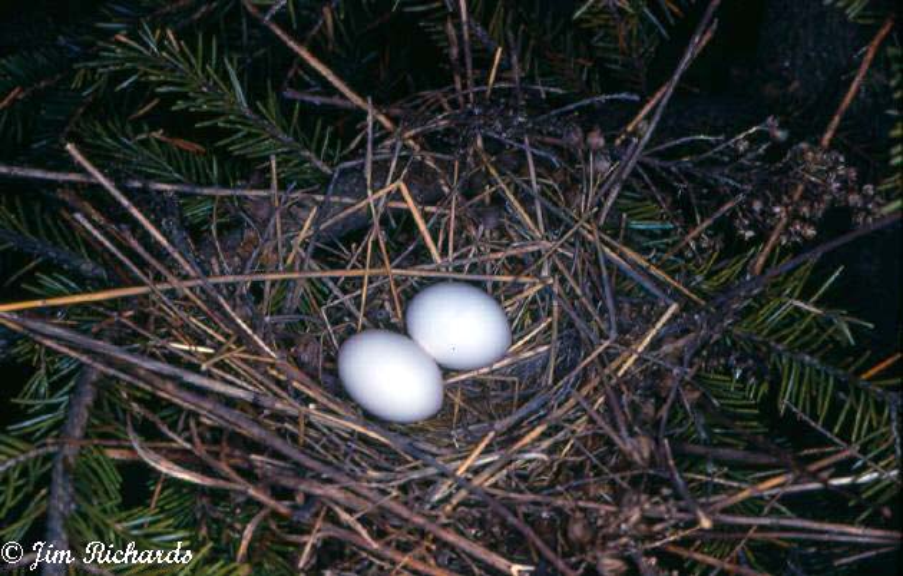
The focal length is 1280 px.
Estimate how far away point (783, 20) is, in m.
0.29
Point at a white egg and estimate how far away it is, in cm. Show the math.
Pixel: (390, 376)
Edges: (341, 346), (440, 407)
Apparent span = sqrt((440 - 341)**2 + (407 - 346)**2) = 116 px
Real span ~ 2.8 cm
Distance from the camera = focal length * real span / apparent span = 1280 * 2.8 / 116 = 30.9 cm
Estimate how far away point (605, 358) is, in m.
0.30
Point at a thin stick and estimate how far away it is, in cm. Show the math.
Pixel: (824, 145)
Edges: (756, 274), (890, 16)
Apparent span = sqrt((890 - 756)**2 + (274 - 16)**2) = 291 px
Real span ~ 6.5 cm
Distance from the camera = focal length * real span / apparent span = 1280 * 6.5 / 291 = 28.6 cm
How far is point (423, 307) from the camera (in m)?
0.32
